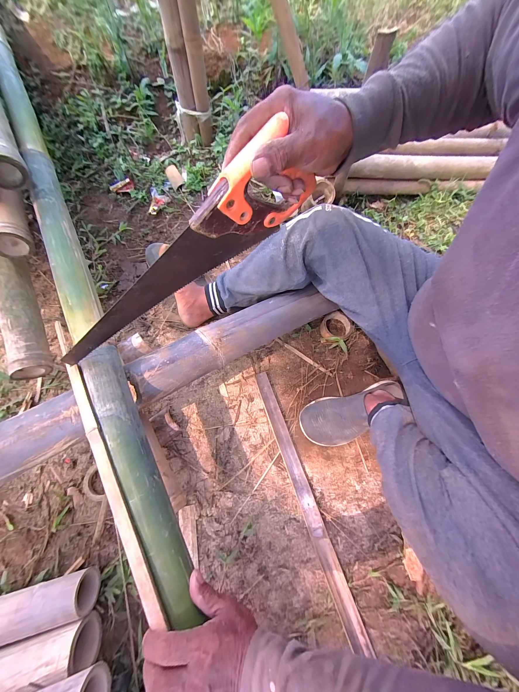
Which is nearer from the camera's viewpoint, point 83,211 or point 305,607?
point 305,607

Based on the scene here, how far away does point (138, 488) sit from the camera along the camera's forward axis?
32.5 cm

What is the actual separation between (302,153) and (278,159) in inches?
0.99

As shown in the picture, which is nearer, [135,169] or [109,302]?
[109,302]

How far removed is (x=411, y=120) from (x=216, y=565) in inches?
30.13

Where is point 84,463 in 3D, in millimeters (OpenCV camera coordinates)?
(-425, 285, 543)

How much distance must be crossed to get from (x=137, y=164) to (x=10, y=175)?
0.59 m

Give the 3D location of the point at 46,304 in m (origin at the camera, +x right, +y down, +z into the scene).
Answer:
(-0.684, -0.133, 0.718)

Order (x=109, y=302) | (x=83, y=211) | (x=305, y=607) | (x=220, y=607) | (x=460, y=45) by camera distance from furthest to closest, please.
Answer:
(x=83, y=211) > (x=109, y=302) > (x=305, y=607) > (x=220, y=607) > (x=460, y=45)

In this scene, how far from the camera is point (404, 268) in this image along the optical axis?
0.42m

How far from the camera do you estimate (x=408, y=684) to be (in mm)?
201

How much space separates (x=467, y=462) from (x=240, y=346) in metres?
0.39

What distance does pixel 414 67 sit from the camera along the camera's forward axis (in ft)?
0.74

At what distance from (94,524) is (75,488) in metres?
0.10

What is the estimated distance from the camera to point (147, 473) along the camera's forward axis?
0.34 m

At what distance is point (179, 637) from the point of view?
0.850 ft

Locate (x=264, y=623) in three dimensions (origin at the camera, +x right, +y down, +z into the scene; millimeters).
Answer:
(10, 523, 423)

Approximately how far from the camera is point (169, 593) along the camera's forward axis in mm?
289

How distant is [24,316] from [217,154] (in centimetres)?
85.6

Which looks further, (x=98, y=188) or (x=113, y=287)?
(x=98, y=188)

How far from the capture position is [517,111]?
19.7 cm

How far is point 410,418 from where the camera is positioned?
0.41 metres

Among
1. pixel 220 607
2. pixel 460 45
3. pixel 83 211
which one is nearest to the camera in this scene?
pixel 460 45
